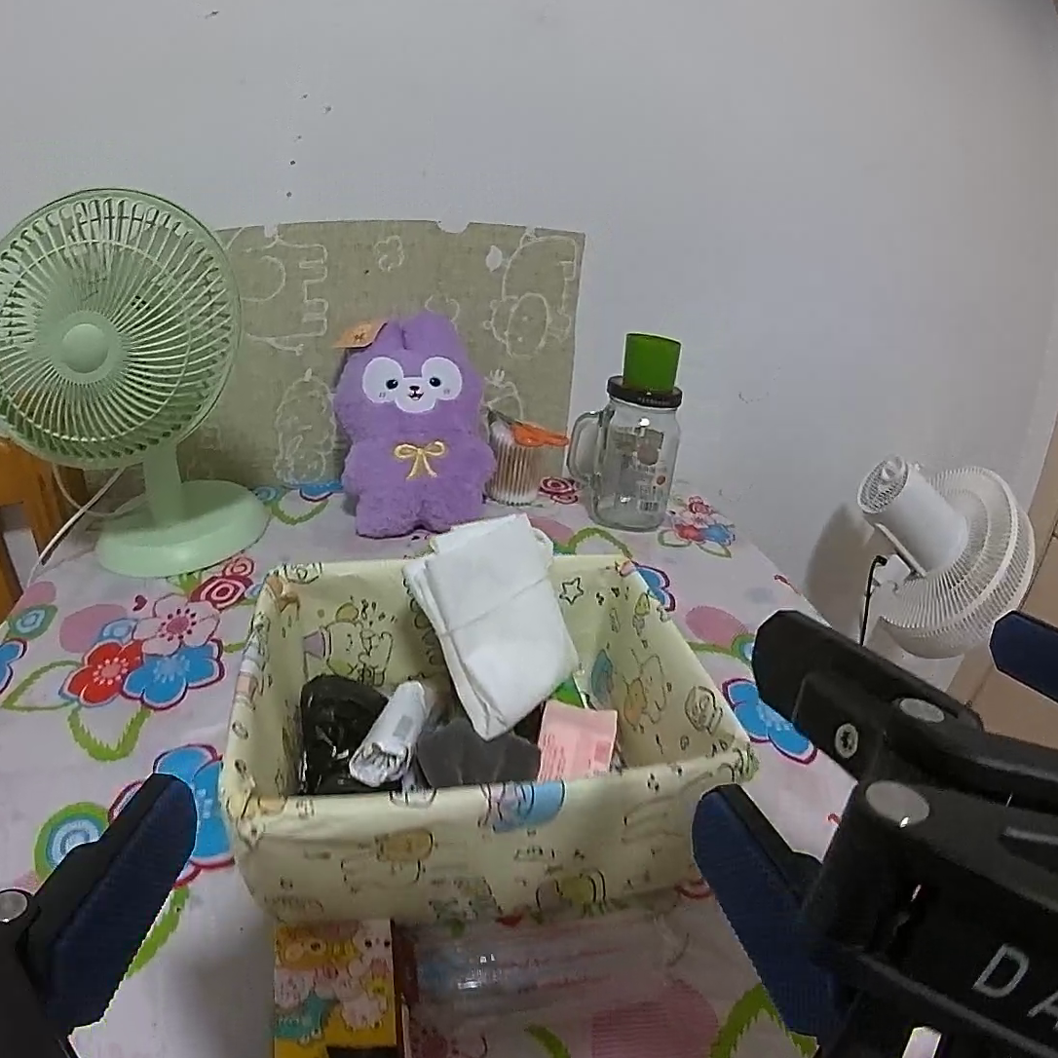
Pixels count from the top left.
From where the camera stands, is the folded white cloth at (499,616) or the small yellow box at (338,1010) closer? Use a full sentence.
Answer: Between the folded white cloth at (499,616) and the small yellow box at (338,1010), the one that comes first in depth is the small yellow box.
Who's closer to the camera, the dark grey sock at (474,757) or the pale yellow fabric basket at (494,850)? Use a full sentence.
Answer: Comparing the dark grey sock at (474,757) with the pale yellow fabric basket at (494,850), the nearer to the camera is the pale yellow fabric basket.
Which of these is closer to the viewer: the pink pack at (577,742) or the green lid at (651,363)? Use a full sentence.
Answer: Depth-wise, of the pink pack at (577,742) and the green lid at (651,363), the nearer is the pink pack.
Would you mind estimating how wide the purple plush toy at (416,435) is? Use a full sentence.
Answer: The estimated width of the purple plush toy at (416,435) is 138 millimetres.
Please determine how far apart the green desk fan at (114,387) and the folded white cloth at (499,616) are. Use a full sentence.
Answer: The distance separating the green desk fan at (114,387) and the folded white cloth at (499,616) is roughly 305 millimetres.
